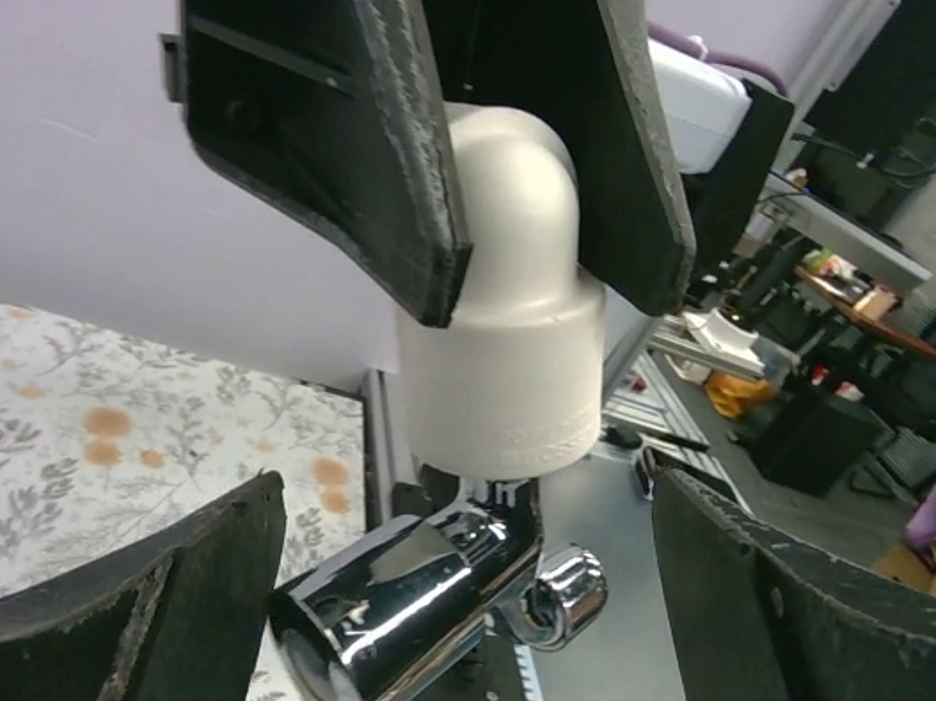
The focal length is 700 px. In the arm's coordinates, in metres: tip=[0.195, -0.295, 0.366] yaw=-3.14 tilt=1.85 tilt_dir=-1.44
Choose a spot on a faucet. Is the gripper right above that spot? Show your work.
Faucet: at (414, 616)
Spot straight below the gripper: (466, 487)
Error right in the image ≈ -0.012 m
Error up in the image ≈ -0.046 m
Image right, in the arm's axes = (cos(yaw), sin(yaw)) = (cos(-3.14), sin(-3.14)) = (-1.000, -0.002)
Image up, in the arm's axes = (-sin(yaw), cos(yaw)) = (0.002, -1.000)
Move = error right × image right + error up × image up = -0.012 × (-1.000, -0.002) + (-0.046) × (0.002, -1.000) = (0.012, 0.046) m
Goal = tip + move = (0.195, -0.295) + (0.012, 0.046) = (0.207, -0.249) m
Length of the move = √(0.012² + 0.046²) = 0.048 m
Lined up (within 0.02 m)? 0.048 ≥ 0.02, so no
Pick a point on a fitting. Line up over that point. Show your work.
Fitting: at (501, 323)
Spot straight below the gripper: (466, 487)
Error right in the image ≈ -0.015 m (measured parallel to the ground, though from here the point appears right of the landing spot)
Error up in the image ≈ -0.024 m (measured parallel to the ground, though from here the point appears above the landing spot)
Image right, in the arm's axes = (cos(yaw), sin(yaw)) = (cos(-3.14), sin(-3.14)) = (-1.000, -0.002)
Image up, in the arm's axes = (-sin(yaw), cos(yaw)) = (0.002, -1.000)
Move = error right × image right + error up × image up = -0.015 × (-1.000, -0.002) + (-0.024) × (0.002, -1.000) = (0.015, 0.024) m
Goal = tip + move = (0.195, -0.295) + (0.015, 0.024) = (0.210, -0.271) m
Length of the move = √(0.015² + 0.024²) = 0.028 m
Lined up to begin with (within 0.02 m)? 0.028 ≥ 0.02, so no
